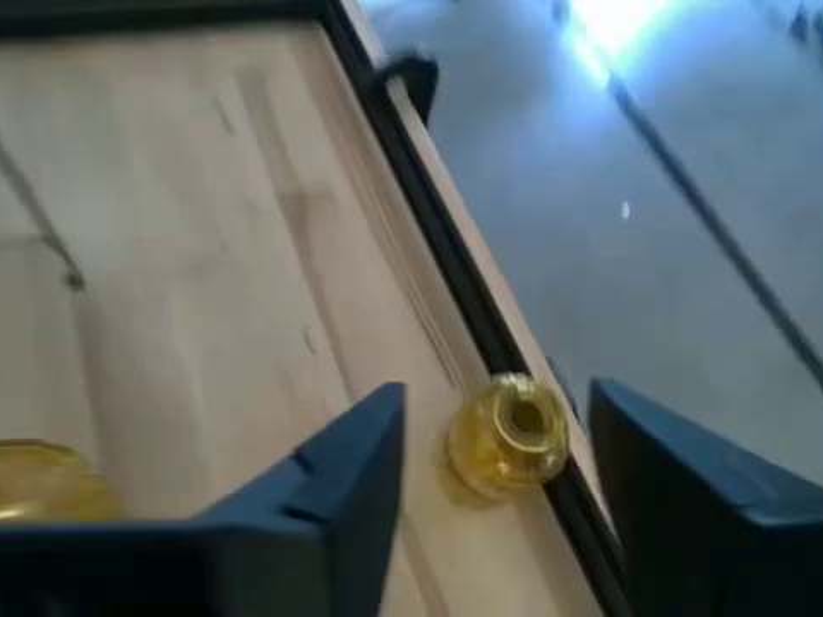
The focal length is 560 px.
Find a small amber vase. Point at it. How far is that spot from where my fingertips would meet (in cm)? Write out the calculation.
Where the fingertips would meet: pixel (499, 405), depth: about 10.9 cm
Small amber vase: pixel (510, 427), depth: about 28.6 cm
Ahead = object depth - fingertip depth = 28.6 - 10.9 = 17.7 cm
Right of the fingertips: about 2.2 cm
Down from the fingertips: about 4.2 cm
Total distance = sqrt(ahead^2 + right^2 + down^2) = sqrt(17.7^2 + 2.2^2 + 4.2^2) = 18.3 cm
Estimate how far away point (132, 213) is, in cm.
38.7
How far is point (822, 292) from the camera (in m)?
1.761
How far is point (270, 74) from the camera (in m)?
0.482
